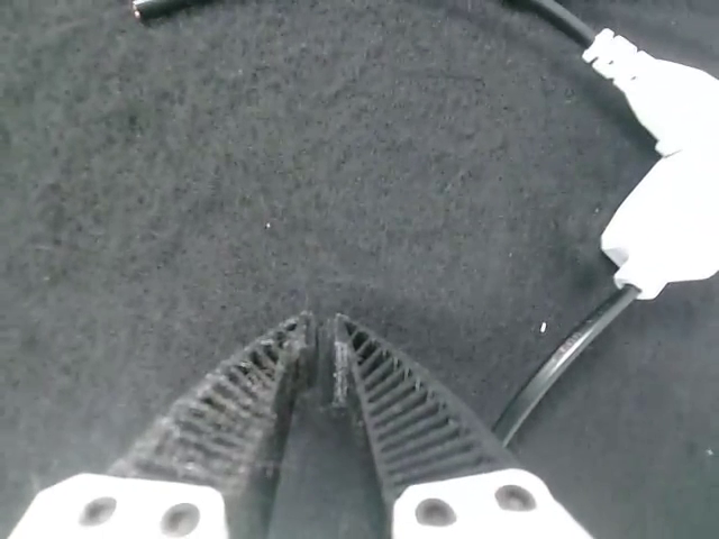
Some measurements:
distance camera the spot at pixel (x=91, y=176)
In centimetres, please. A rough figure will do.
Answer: About 15 cm from the camera.
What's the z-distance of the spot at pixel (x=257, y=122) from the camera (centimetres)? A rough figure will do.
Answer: 16 cm, roughly.
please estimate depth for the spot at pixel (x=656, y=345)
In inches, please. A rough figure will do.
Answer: Roughly 6 in from the viewpoint.
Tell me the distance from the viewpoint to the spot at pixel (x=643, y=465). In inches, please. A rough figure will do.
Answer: I'd estimate 6 in.
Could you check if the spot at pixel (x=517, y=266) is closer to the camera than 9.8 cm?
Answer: Nope.
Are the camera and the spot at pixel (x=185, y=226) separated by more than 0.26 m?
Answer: Nope.
